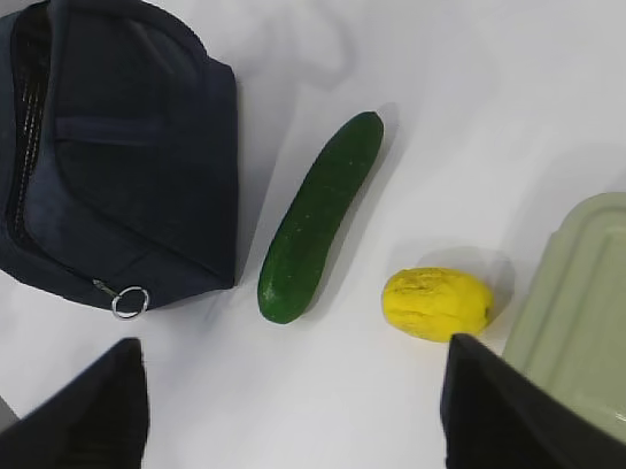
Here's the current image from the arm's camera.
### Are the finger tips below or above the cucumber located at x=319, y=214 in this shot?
below

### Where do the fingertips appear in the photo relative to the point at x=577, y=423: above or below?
above

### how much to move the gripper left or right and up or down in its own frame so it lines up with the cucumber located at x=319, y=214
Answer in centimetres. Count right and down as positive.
[+2.6, +7.1]

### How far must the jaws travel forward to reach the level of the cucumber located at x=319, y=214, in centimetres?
28.8

